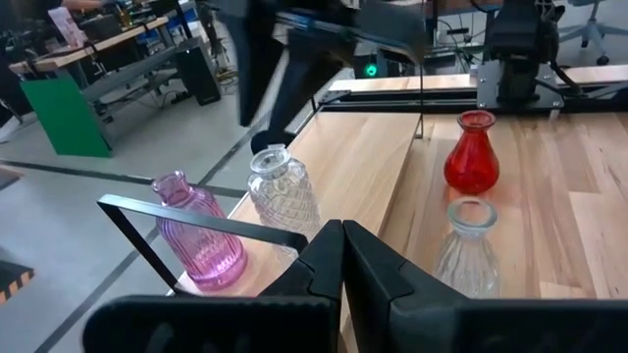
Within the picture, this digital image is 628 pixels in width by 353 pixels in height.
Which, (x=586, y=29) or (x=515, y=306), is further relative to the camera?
(x=586, y=29)

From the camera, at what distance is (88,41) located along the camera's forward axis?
275.3 centimetres

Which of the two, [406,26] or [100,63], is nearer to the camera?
[406,26]

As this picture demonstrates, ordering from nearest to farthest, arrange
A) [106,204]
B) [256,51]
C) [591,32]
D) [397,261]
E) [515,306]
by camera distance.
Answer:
[515,306] < [397,261] < [256,51] < [106,204] < [591,32]

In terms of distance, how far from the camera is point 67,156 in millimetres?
3081

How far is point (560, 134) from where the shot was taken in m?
0.484

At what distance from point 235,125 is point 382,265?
292.4 cm

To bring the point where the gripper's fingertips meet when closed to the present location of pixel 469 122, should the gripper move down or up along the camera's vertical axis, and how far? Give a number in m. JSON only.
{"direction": "up", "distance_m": 0.090}

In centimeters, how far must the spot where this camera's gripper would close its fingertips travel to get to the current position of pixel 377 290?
4.4

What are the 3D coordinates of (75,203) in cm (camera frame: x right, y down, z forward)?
(-179.4, 18.1, 234.2)

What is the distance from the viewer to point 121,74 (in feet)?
10.128

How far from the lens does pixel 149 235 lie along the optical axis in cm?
186.9

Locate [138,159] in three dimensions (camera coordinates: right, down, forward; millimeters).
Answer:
(-1519, -170, 2709)

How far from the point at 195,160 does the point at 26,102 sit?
2.674m

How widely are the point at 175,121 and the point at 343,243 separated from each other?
353.0 centimetres

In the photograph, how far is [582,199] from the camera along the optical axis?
380mm

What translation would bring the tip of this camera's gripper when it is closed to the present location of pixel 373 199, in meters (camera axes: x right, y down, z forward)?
(0.061, 0.006, 0.286)

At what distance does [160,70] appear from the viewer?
3.647 m

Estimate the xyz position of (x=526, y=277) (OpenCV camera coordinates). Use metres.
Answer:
(0.215, 0.100, 0.321)

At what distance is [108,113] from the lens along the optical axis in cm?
318.4

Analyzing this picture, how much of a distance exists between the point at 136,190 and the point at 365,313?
2581 millimetres

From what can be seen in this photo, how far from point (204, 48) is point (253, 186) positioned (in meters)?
3.459

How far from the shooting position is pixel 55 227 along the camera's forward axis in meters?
2.136

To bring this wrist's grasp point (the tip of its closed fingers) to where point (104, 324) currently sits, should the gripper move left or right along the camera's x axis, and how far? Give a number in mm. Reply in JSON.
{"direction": "left", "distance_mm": 33}

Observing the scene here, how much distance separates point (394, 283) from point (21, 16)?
3.840 meters

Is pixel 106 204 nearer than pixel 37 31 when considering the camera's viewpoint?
Yes

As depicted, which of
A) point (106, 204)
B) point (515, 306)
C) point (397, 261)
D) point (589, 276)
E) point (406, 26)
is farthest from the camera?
point (589, 276)
